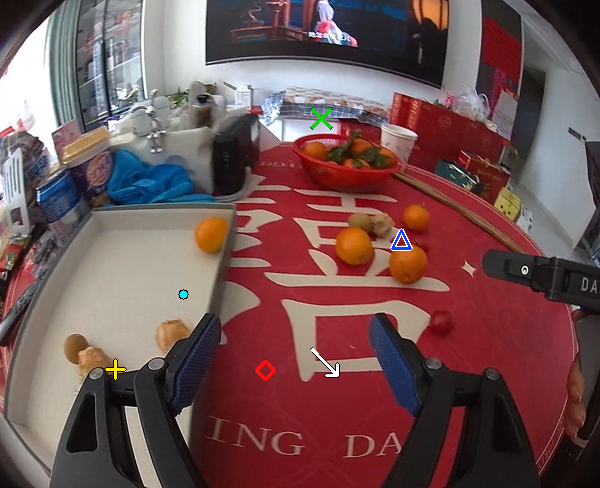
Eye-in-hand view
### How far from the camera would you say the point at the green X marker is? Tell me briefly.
Looks like 134.3 cm.

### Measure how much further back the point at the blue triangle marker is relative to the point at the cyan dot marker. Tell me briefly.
7.2 cm more distance.

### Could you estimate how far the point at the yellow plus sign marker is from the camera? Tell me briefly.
It's 12.5 cm away.

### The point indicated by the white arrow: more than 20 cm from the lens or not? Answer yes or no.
No.

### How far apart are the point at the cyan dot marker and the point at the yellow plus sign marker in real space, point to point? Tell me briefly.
Estimated: 9.3 cm.

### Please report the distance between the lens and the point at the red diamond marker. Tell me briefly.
Close to 14.7 cm.

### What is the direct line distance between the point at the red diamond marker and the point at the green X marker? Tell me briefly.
roughly 157.3 cm

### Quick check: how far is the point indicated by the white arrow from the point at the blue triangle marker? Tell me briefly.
18.1 cm or so.

